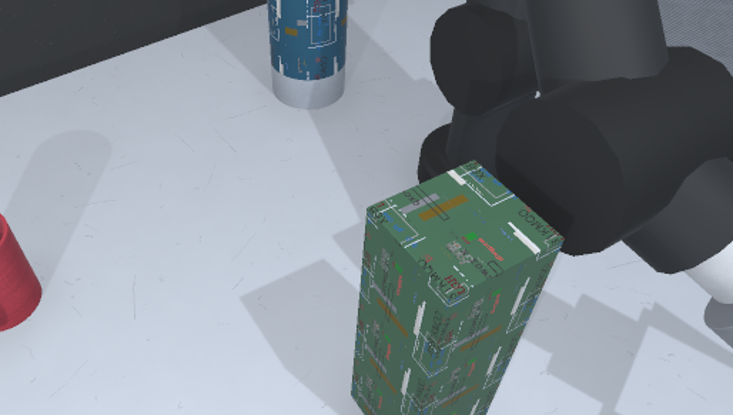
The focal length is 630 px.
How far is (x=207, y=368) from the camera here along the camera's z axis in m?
0.51

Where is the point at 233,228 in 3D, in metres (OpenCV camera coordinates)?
(-0.132, 0.021, 0.616)

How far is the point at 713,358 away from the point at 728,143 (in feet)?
0.87

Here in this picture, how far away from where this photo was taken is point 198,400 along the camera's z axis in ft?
1.59

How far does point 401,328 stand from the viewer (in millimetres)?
366

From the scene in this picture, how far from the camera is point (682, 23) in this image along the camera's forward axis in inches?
101.05

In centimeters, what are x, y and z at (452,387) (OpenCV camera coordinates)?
(5.4, 11.3, 39.3)

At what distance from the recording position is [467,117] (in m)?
0.60

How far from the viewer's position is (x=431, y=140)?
67.3 centimetres

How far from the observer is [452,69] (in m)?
0.57

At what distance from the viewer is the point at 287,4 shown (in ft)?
2.20

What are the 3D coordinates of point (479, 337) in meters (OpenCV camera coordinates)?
(0.064, 0.074, 0.362)

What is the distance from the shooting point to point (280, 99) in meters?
0.76
